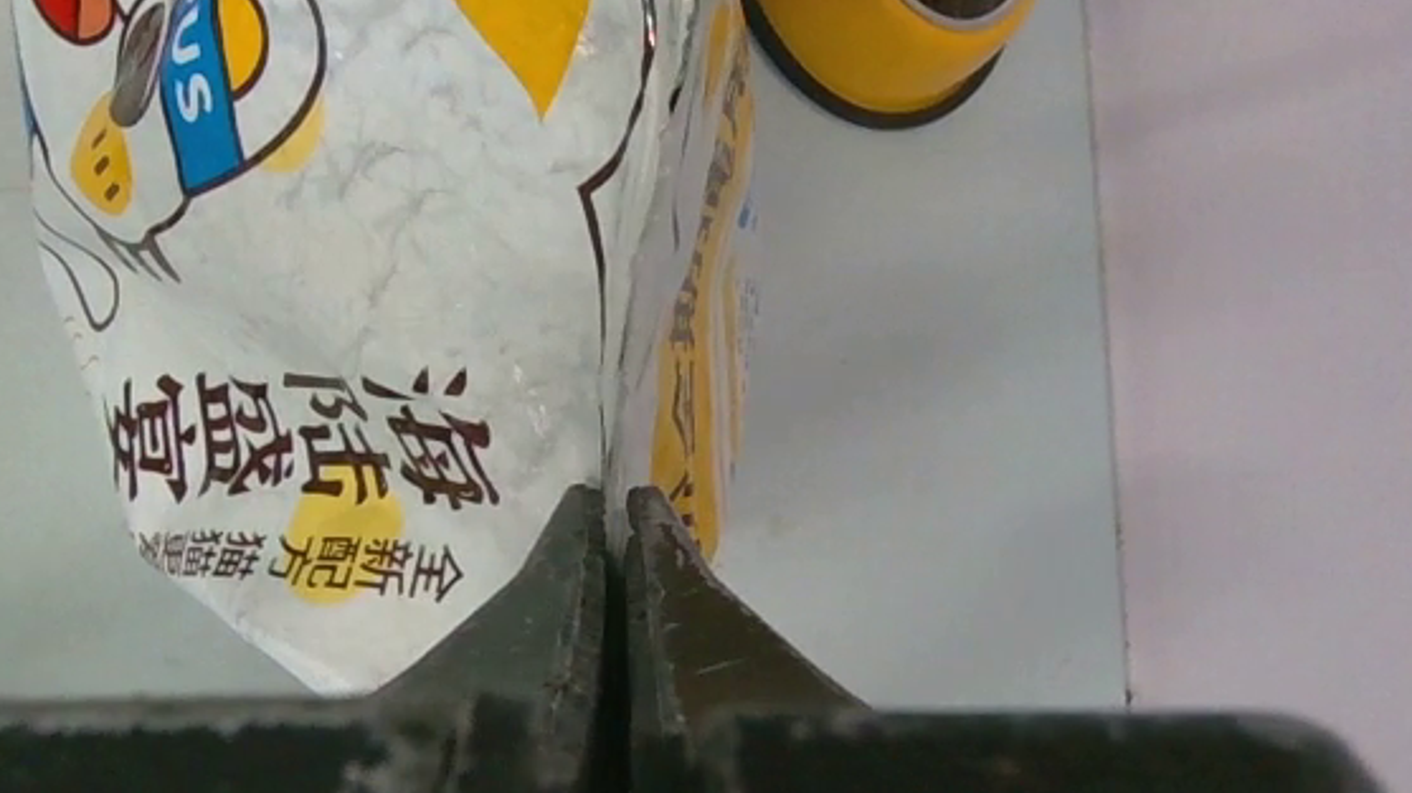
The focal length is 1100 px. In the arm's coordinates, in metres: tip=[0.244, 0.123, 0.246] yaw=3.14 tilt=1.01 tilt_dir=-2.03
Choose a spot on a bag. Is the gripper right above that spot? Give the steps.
Bag: pixel (381, 19)
Spot straight below the gripper: (187, 422)
Gap right in the image ≈ -0.025 m, ignoring height (the point only appears right of the landing spot because of the viewpoint)
Gap up in the image ≈ 0.067 m
Image right, in the arm's axes = (cos(yaw), sin(yaw)) = (cos(3.14), sin(3.14)) = (-1.000, 0.002)
Image up, in the arm's axes = (-sin(yaw), cos(yaw)) = (-0.002, -1.000)
Move = gap right × image right + gap up × image up = -0.025 × (-1.000, 0.002) + 0.067 × (-0.002, -1.000) = (0.025, -0.067) m
Goal = tip + move = (0.244, 0.123) + (0.025, -0.067) = (0.269, 0.056) m
Length of the move = √(0.025² + (-0.067)²) = 0.072 m
Lined up (within 0.02 m)? 0.072 ≥ 0.02, so no
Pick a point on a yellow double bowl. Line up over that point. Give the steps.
Yellow double bowl: pixel (888, 59)
Spot straight below the gripper: (187, 422)
Gap right in the image ≈ 0.295 m
Gap up in the image ≈ 0.150 m
Image right, in the arm's axes = (cos(yaw), sin(yaw)) = (cos(3.14), sin(3.14)) = (-1.000, 0.002)
Image up, in the arm's axes = (-sin(yaw), cos(yaw)) = (-0.002, -1.000)
Move = gap right × image right + gap up × image up = 0.295 × (-1.000, 0.002) + 0.150 × (-0.002, -1.000) = (-0.295, -0.149) m
Goal = tip + move = (0.244, 0.123) + (-0.295, -0.149) = (-0.051, -0.026) m
Length of the move = √((-0.295)² + (-0.149)²) = 0.330 m
Already lined up (within 0.02 m)? 0.330 ≥ 0.02, so no
